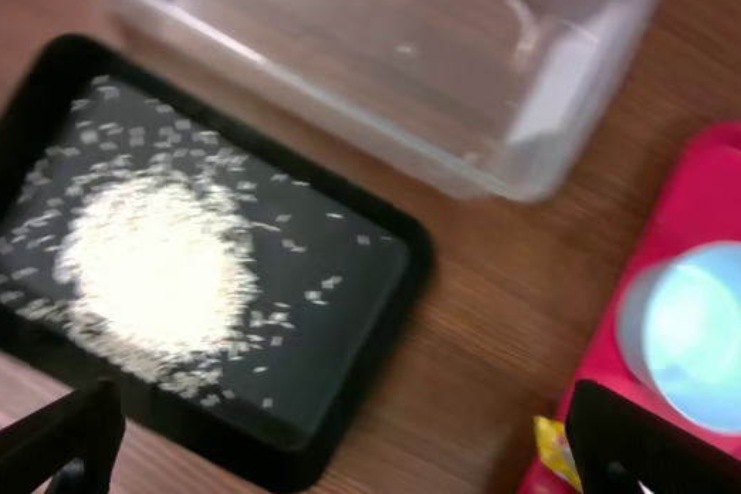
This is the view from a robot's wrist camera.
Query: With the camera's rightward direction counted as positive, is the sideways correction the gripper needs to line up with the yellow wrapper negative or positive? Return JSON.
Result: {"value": "positive"}
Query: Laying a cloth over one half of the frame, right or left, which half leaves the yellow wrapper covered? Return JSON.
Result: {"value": "right"}
